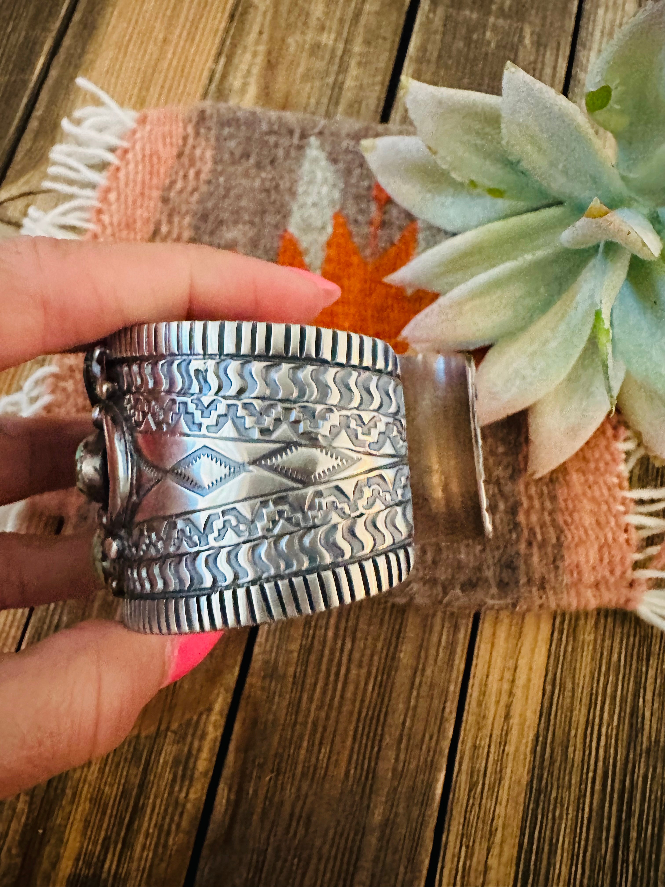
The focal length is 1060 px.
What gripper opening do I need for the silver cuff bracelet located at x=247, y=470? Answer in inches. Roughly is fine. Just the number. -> 2
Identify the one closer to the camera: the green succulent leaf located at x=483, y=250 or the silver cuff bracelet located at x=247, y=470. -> silver cuff bracelet
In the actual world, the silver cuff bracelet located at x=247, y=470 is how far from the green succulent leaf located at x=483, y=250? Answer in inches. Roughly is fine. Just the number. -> 3
